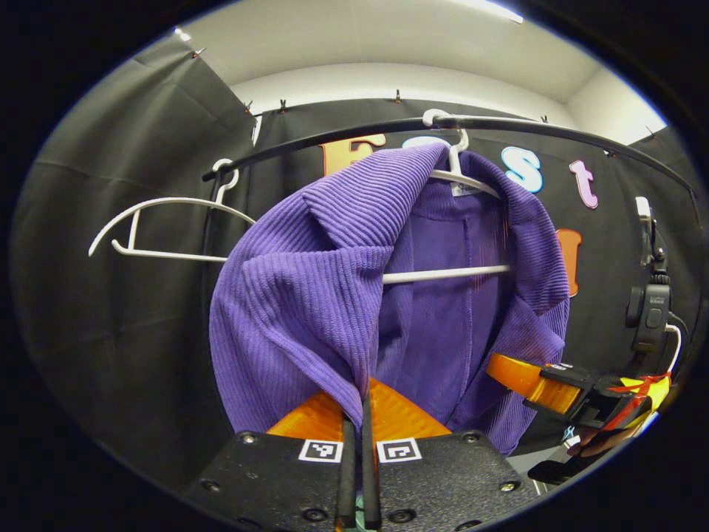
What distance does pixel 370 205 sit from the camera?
0.128 m

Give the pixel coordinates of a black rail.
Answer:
(554, 132)

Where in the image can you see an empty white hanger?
[162,229]

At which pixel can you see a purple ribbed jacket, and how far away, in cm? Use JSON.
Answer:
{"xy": [303, 295], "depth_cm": 10.4}

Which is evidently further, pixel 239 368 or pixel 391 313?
pixel 391 313

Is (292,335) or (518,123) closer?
(292,335)

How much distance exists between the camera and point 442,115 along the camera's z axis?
18.9cm

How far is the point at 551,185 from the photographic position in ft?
2.261

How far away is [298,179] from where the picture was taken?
0.937 metres

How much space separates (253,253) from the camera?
0.123 metres

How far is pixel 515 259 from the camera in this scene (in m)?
0.184

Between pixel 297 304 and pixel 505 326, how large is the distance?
0.620 ft

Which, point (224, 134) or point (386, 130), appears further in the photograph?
point (224, 134)

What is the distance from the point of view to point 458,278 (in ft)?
0.627

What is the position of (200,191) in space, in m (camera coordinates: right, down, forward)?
(-0.519, -0.288, 0.635)

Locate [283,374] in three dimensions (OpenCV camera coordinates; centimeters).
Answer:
(-3.8, 6.7, 11.1)

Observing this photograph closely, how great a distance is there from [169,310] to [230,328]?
592 millimetres

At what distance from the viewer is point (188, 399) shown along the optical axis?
1.547 feet

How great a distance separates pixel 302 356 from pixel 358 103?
1.256 metres
